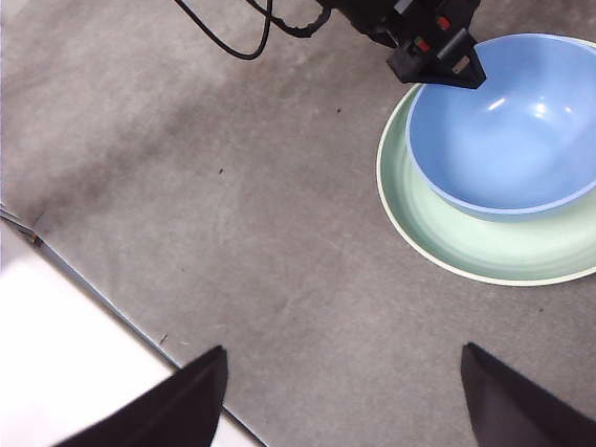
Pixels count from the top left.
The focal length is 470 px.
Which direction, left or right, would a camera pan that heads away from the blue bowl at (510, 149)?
left
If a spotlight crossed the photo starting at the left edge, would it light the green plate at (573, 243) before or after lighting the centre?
after
